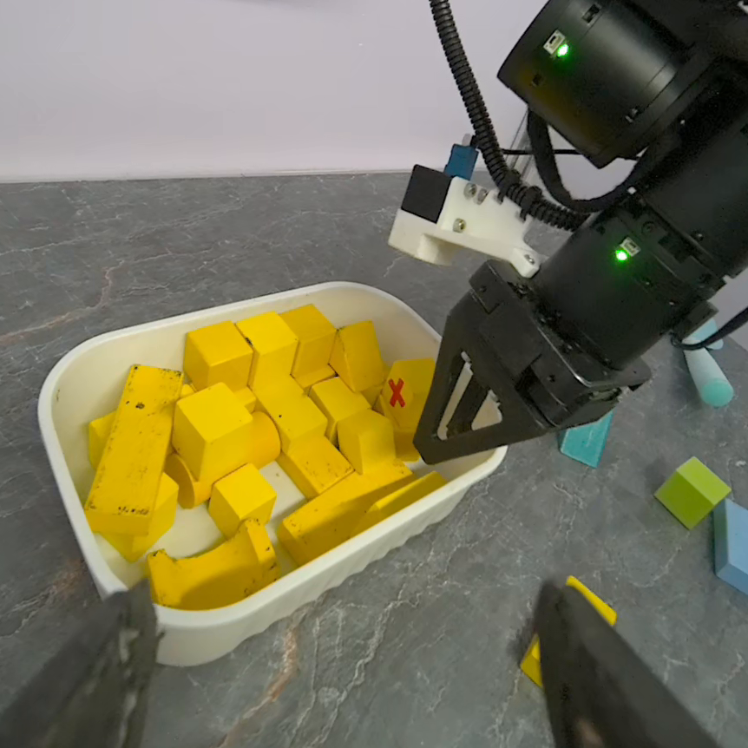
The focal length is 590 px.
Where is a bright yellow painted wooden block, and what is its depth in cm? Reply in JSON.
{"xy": [216, 347], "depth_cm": 34.4}
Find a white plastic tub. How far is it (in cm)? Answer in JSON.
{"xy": [83, 383], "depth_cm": 31.4}
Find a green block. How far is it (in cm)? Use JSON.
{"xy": [691, 491], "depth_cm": 40.7}
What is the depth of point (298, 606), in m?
0.292
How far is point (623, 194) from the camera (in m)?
0.221
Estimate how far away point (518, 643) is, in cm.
31.9
